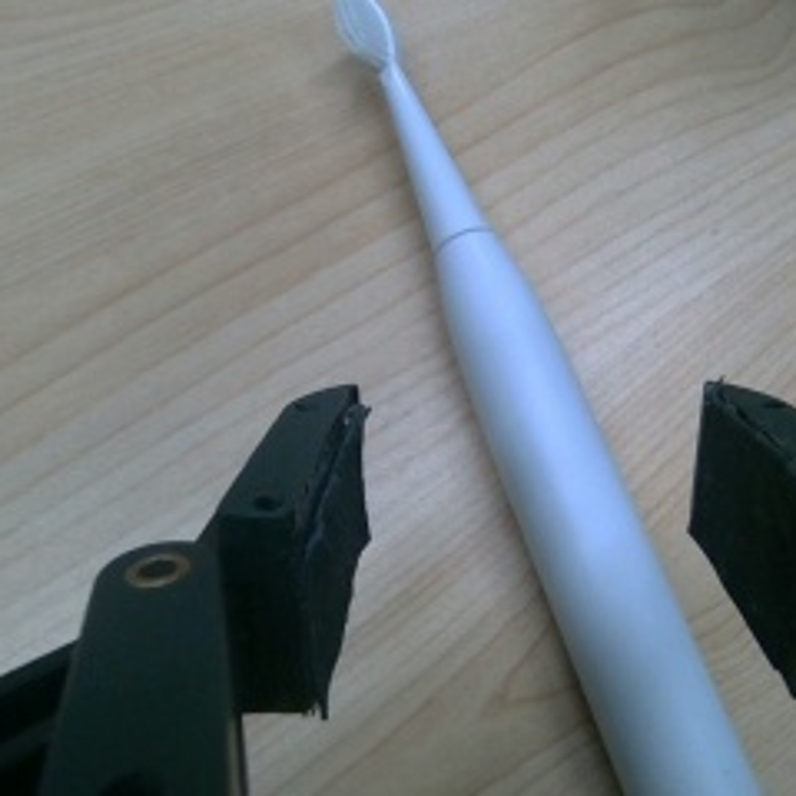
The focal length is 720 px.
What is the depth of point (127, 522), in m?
0.164
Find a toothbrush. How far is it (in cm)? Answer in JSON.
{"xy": [641, 671], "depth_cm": 14.0}
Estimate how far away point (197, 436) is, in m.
0.171
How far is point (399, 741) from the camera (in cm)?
15.3
